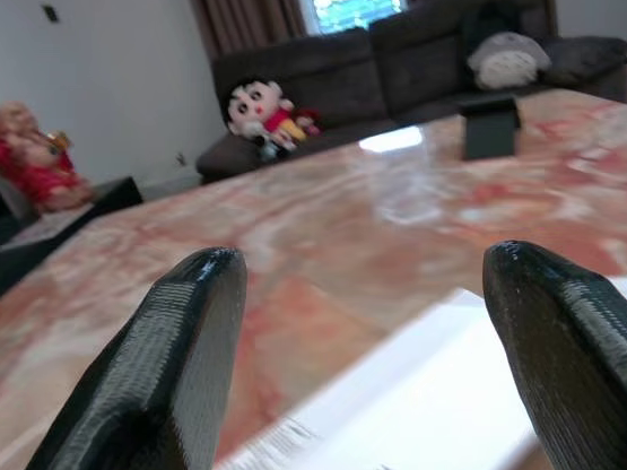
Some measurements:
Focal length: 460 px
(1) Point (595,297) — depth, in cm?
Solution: Approximately 6.8 cm.
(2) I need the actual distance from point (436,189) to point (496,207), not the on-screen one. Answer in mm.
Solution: Best guess: 91 mm.
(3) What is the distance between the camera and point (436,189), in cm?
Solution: The depth is 51.2 cm.
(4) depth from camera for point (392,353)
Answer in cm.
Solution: The depth is 27.9 cm.
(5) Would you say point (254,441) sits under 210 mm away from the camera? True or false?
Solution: False.
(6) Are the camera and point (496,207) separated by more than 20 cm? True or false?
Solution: True.
